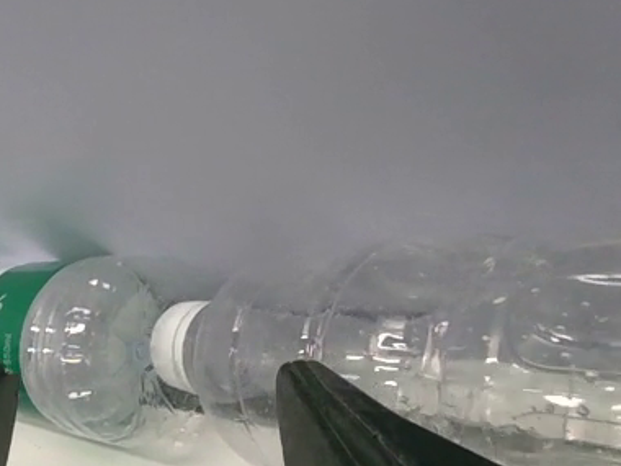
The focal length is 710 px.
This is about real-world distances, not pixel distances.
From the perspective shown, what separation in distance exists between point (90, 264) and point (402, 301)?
0.344 ft

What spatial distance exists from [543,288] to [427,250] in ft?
0.09

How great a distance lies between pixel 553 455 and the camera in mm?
186

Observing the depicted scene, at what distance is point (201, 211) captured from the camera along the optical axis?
201 millimetres

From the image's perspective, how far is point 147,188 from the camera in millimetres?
199

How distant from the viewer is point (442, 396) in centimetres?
20.8

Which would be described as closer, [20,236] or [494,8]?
[494,8]

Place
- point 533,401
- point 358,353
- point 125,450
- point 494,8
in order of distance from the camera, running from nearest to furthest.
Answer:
point 494,8, point 533,401, point 358,353, point 125,450

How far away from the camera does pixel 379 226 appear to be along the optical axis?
0.18m

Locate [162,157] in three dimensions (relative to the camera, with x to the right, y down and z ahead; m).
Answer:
(-0.039, -0.020, 0.184)

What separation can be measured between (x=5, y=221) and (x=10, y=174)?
44mm

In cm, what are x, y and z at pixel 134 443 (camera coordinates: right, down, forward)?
(-6.2, 7.5, 24.2)

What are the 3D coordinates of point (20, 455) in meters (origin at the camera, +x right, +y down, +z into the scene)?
(-0.124, 0.096, 0.280)

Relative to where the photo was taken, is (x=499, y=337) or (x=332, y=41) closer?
(x=332, y=41)

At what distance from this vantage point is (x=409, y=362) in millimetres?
216

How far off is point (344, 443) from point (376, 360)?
4.59 inches

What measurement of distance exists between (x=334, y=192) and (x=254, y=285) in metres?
0.07

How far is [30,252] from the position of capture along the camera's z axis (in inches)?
10.86

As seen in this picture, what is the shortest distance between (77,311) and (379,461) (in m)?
0.15

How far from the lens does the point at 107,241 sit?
24.1 cm

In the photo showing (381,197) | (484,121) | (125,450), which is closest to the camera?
(484,121)

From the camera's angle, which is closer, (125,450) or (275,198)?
(275,198)

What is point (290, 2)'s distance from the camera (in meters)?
0.13
